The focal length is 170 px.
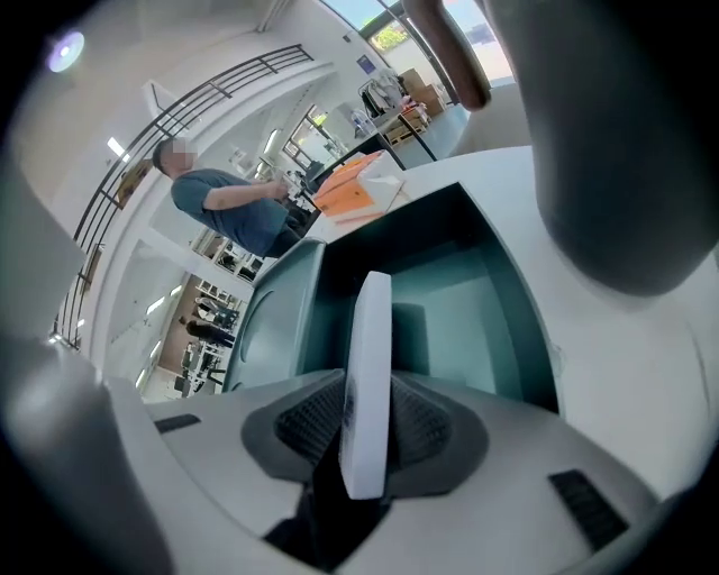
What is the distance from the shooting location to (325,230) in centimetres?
36.3

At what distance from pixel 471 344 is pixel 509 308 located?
0.03m

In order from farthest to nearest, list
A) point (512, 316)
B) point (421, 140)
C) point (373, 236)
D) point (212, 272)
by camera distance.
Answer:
point (212, 272) > point (421, 140) > point (373, 236) > point (512, 316)

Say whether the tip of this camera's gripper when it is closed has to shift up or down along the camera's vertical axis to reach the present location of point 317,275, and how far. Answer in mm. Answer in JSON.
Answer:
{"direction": "up", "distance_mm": 64}

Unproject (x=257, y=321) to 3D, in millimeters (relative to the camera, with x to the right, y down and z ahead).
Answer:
(-114, 36, 164)

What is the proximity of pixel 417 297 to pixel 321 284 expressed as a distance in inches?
3.15

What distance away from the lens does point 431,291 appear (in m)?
0.13

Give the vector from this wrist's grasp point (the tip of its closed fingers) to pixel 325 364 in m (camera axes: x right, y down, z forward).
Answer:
(-0.020, 0.001, 0.006)

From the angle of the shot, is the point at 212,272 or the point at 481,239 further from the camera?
the point at 212,272

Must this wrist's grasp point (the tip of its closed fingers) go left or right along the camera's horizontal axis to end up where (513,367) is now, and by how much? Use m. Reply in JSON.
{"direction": "right", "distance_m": 0.096}

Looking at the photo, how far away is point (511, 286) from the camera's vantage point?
69 millimetres

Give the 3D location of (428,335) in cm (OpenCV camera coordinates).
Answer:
(4.8, 3.5, 11.9)

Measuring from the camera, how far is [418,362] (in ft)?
0.37

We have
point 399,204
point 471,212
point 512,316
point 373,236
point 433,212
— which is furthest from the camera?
point 399,204

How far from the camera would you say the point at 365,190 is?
0.21 metres

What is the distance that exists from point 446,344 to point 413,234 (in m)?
0.09

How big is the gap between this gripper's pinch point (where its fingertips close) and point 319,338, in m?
0.03

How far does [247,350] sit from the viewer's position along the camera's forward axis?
0.15 metres

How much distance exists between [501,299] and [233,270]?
134.22 inches

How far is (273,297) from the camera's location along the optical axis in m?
0.16

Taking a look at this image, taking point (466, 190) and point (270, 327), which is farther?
point (270, 327)

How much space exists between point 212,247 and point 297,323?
341.8 cm

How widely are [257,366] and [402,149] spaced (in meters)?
3.61

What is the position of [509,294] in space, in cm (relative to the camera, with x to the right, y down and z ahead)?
(8.0, 0.3, 7.6)

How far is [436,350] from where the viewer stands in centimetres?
11.0

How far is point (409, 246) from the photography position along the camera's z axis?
0.15 m

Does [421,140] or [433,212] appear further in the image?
[421,140]
